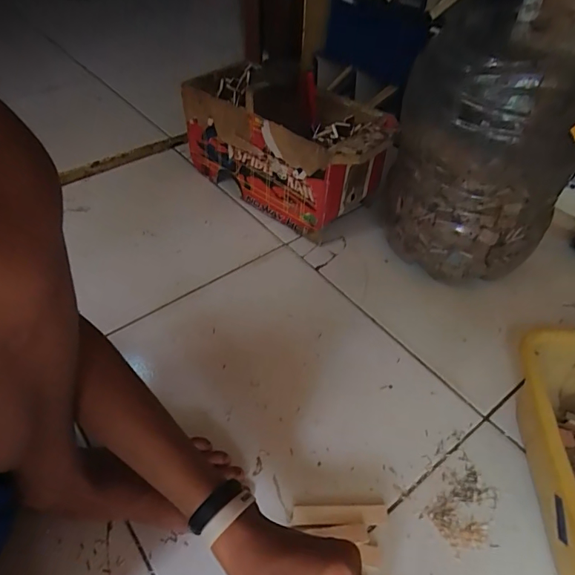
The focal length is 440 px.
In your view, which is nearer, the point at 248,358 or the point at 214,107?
the point at 248,358

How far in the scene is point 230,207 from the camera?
2.723ft

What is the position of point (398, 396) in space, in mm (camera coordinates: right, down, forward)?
(140, 139, 568)

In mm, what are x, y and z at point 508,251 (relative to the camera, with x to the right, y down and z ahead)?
(300, -48, 608)

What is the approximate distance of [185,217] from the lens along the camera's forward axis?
2.621ft

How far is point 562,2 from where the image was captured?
0.63 metres

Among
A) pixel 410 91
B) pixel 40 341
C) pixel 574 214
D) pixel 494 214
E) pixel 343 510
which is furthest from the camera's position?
pixel 574 214

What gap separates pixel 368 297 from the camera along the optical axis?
2.204ft

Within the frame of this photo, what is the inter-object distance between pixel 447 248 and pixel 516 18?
0.32 meters

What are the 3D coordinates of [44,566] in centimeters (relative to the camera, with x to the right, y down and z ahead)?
(-23.6, 27.1, 42.9)

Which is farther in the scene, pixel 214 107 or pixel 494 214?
pixel 214 107

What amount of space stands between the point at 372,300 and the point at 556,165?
0.941 ft

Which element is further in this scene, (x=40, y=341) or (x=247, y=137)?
(x=247, y=137)

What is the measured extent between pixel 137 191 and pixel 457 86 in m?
0.57

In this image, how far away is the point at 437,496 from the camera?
48.4cm

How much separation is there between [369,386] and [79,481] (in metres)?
0.35

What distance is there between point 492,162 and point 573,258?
0.34m

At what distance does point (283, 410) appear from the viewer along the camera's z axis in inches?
21.66

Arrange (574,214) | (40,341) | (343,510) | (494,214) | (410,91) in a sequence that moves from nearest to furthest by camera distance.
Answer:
(40,341), (343,510), (494,214), (410,91), (574,214)

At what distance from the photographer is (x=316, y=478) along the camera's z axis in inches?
19.50

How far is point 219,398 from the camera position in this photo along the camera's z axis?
1.836 ft

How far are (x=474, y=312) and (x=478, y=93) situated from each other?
307mm

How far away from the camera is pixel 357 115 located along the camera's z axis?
74.8cm
